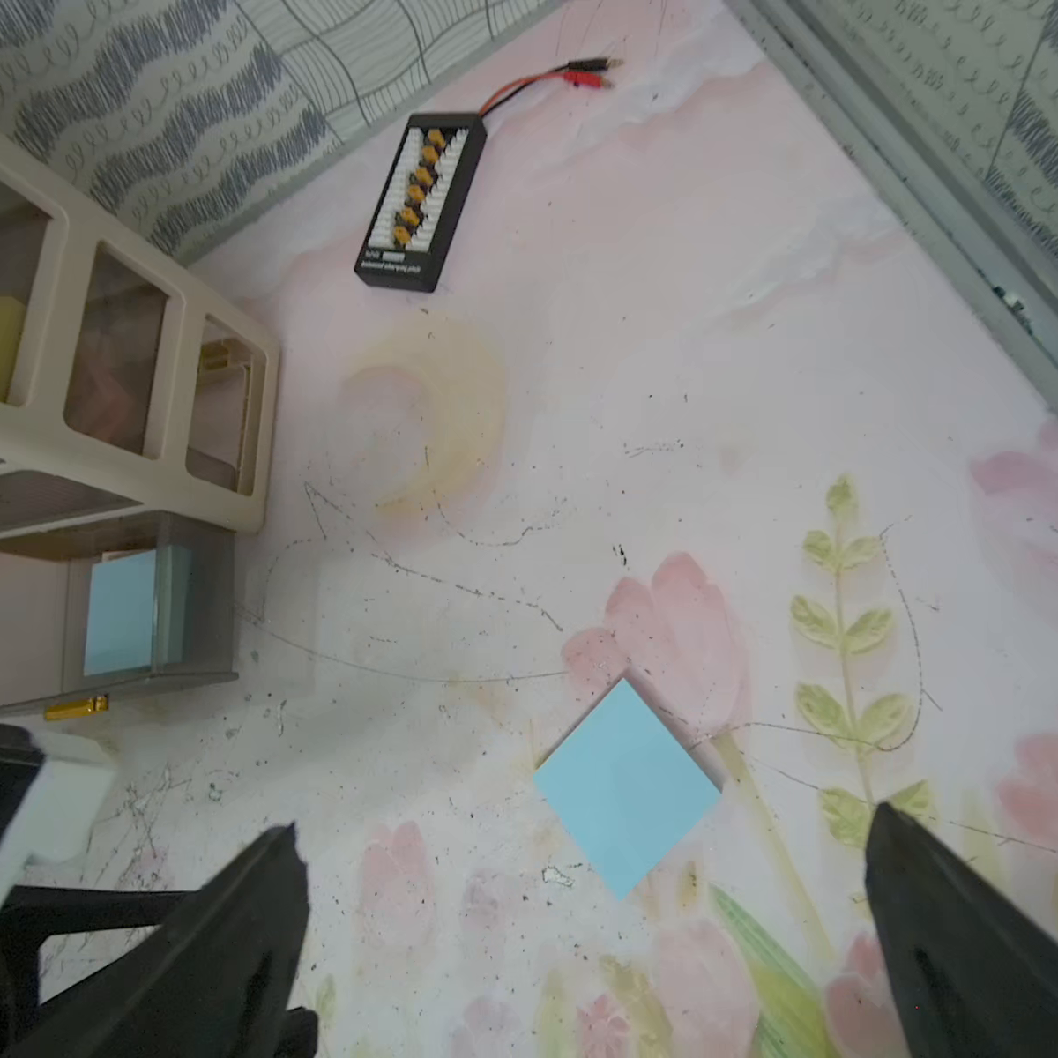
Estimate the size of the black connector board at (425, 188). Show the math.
True span: about 14.7 cm
Edge pixels: (391, 288), (451, 113)
Span in pixels = sqrt((451 - 391)^2 + (288 - 113)^2) = 185 px
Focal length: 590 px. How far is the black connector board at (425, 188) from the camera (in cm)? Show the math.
Depth = focal length * true span / span in pixels = 590 * 14.7 / 185 = 46.9 cm
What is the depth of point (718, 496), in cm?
36.3
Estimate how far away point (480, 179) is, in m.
0.481
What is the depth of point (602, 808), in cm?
32.7
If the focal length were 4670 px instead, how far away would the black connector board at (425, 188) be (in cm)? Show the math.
Depth = focal length * true span / span in pixels = 4670 * 14.7 / 185 = 371.1 cm
